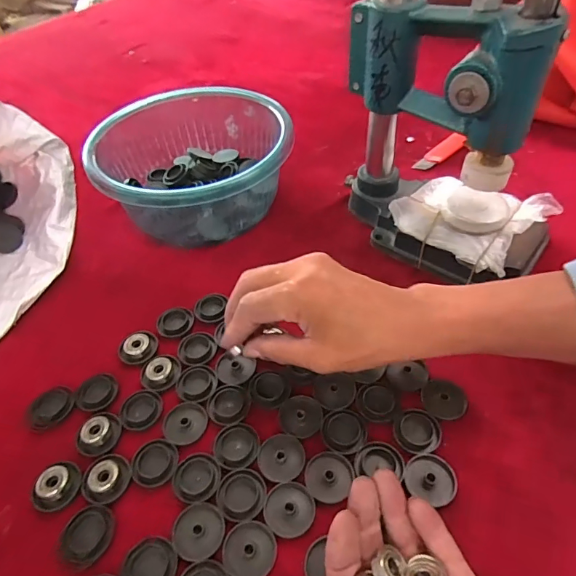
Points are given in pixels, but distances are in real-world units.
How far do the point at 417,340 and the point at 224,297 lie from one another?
0.649ft

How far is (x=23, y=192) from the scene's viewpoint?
522 millimetres

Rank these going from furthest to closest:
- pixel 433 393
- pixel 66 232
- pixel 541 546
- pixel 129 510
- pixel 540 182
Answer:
pixel 540 182 > pixel 66 232 > pixel 433 393 > pixel 129 510 > pixel 541 546

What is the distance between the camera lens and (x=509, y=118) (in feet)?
1.060

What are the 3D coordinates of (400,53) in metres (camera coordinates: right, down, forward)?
(0.091, -0.190, 0.351)

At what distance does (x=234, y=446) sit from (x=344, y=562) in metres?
0.113

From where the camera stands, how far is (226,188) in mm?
393

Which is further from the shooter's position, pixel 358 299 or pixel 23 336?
pixel 23 336

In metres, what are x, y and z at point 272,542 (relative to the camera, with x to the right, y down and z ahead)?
(-0.010, 0.161, 0.274)

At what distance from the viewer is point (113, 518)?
291 mm

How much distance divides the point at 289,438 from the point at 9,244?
0.375m

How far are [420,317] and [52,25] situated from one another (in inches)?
41.03

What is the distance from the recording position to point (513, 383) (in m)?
0.345

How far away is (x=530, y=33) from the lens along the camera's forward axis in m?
0.275

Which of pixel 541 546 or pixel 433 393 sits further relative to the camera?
pixel 433 393

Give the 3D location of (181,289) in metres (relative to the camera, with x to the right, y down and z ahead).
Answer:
(-0.103, 0.002, 0.417)

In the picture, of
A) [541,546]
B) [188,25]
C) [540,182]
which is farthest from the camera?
[188,25]

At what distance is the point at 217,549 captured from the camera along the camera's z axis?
27.2 cm

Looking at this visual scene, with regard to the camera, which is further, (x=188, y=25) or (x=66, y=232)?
(x=188, y=25)

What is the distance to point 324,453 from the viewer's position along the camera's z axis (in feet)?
1.012

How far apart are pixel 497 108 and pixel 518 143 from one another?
39 mm

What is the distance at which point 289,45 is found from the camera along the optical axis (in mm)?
825

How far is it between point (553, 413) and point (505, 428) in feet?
0.136
